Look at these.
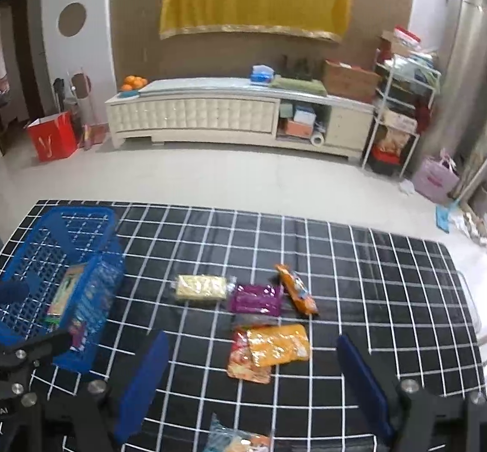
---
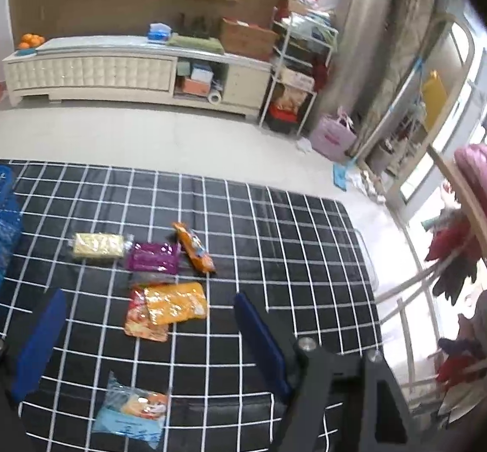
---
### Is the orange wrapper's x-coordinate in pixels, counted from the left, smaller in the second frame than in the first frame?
yes

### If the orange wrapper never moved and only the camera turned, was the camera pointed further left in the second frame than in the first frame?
no

